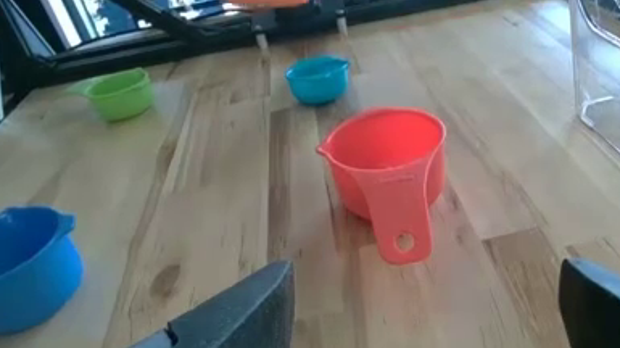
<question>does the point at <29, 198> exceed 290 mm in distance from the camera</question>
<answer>yes</answer>
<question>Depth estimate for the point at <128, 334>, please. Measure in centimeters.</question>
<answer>The point at <128, 334> sits about 31.2 cm away.</answer>
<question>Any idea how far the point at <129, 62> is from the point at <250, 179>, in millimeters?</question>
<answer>389 mm</answer>
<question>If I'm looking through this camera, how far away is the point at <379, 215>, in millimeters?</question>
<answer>Around 293 mm.</answer>
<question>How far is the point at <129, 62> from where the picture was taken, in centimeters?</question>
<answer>73.1 cm, roughly.</answer>
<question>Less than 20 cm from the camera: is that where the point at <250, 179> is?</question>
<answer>no</answer>
